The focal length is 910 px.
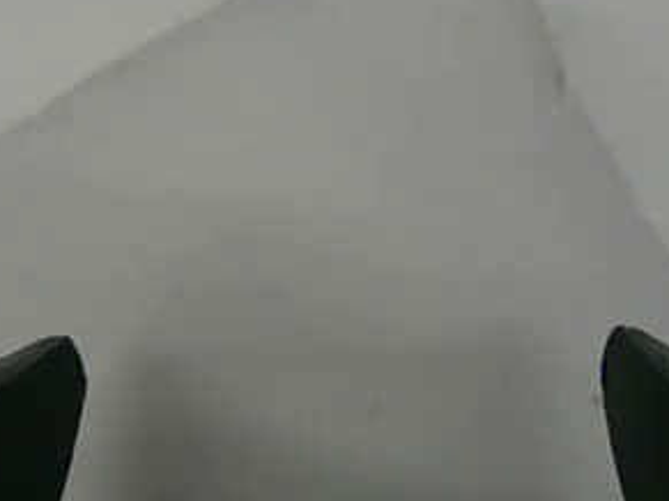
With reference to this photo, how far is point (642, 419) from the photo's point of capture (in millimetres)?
128

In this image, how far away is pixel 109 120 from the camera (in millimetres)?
218

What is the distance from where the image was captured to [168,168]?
210mm

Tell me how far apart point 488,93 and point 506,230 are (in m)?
0.033

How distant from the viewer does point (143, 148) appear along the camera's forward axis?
212mm

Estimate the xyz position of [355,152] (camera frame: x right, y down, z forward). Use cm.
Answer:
(0.5, -2.2, 20.8)

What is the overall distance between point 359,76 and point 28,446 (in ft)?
0.391

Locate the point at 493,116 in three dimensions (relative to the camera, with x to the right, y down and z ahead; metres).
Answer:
(0.037, -0.031, 0.210)

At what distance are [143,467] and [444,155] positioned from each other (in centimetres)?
9.5

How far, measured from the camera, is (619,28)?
368 millimetres

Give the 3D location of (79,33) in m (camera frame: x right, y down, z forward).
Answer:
(-0.107, -0.092, 0.385)

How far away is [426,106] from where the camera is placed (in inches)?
8.28

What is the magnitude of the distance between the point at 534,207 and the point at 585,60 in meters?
0.185

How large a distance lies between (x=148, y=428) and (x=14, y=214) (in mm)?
60

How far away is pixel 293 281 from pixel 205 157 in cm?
3.6

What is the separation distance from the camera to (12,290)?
0.205 m

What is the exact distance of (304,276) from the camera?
0.661ft

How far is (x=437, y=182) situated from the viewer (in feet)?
0.676
